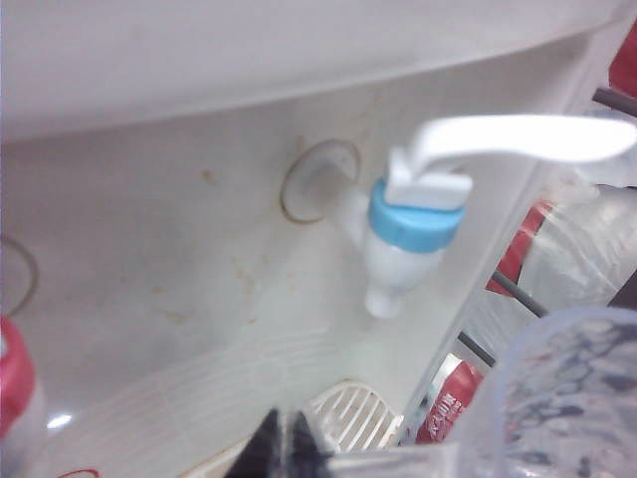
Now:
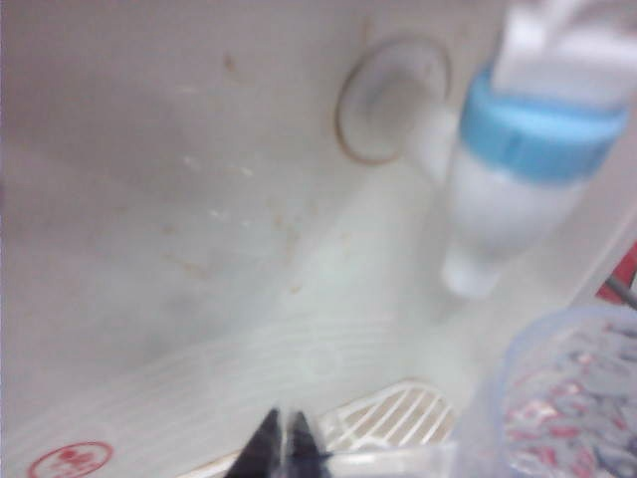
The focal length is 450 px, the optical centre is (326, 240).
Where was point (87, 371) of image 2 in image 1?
[85, 410]
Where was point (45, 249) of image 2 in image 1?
[65, 316]
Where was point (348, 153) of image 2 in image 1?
[290, 219]
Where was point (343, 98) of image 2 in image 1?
[286, 183]
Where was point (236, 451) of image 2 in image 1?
[200, 466]
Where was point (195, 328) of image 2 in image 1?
[172, 363]
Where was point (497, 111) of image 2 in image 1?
[390, 211]
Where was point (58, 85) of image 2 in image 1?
[90, 202]
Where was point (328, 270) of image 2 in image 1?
[277, 304]
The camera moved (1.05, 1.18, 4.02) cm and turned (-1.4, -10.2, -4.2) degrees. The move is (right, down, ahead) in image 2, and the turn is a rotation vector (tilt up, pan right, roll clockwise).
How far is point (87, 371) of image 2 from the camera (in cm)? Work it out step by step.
Match in image 1: (85, 410)
Lens distortion: small
Corrected for the turn = (85, 410) rotated by (1.4, 10.2, 4.2) degrees = (171, 372)
Disparity in x = 171 − 87 = 84 px
Pixels from centre = 171 − 326 = -155 px
Depth = (focal length × move right − pixels from centre × move ahead) ÷ disparity = (450 × 1.05 − (-155) × 4.02) ÷ 84 = (472.5 − (-623.1)) ÷ 84 = 1095.6 ÷ 84 = 13.0 cm
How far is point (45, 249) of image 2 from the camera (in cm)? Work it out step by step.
Match in image 1: (65, 316)
Lens distortion: small
Corrected for the turn = (65, 316) rotated by (1.4, 10.2, 4.2) degrees = (160, 284)
Disparity in x = 160 − 45 = 115 px
Pixels from centre = 160 − 326 = -166 px
Depth = (focal length × move right − pixels from centre × move ahead) ÷ disparity = (450 × 1.05 − (-166) × 4.02) ÷ 115 = (472.5 − (-667.32)) ÷ 115 = 1139.82 ÷ 115 = 9.9 cm
